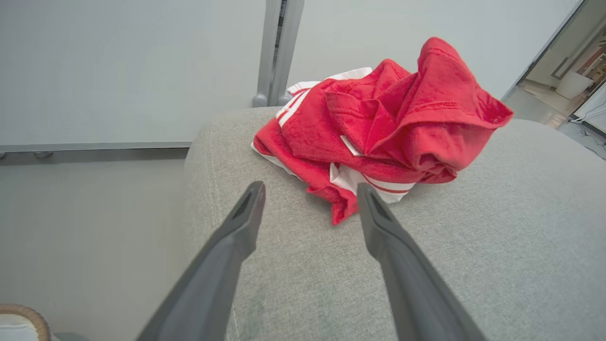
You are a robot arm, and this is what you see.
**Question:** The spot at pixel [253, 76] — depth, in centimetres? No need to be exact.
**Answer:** I'd say 58cm.

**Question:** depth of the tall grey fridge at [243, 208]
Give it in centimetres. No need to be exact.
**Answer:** No tall grey fridge in view, so I can't say.

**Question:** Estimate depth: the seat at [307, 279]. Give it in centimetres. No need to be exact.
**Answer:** It's roughly 18cm from the lens.

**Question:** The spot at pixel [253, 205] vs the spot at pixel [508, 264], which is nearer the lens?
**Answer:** The spot at pixel [253, 205], I think.

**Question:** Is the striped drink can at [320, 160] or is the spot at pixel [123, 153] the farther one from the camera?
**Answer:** I can't answer that: there isn't a striped drink can in the photo.

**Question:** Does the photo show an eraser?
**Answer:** no

